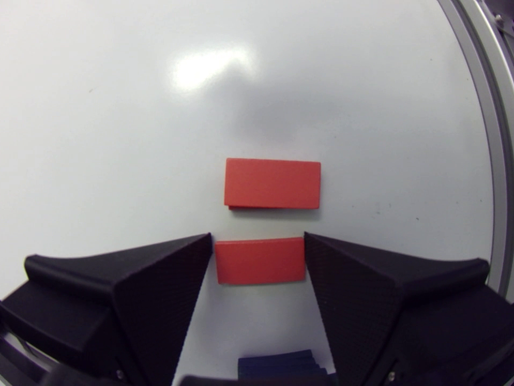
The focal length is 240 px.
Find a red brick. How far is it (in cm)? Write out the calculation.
Position in the image: (259, 260)
Endpoints: (215, 263), (304, 259)
Size in pixels = √((304 − 215)² + (263 − 259)²) = 89 px
Actual size ≈ 4.3 cm
Depth = focal length × actual size ÷ size in pixels = 240 × 4.3 ÷ 89 = 11.6 cm
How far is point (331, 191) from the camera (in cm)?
11.5
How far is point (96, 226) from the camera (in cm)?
11.5
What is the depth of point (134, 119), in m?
0.118
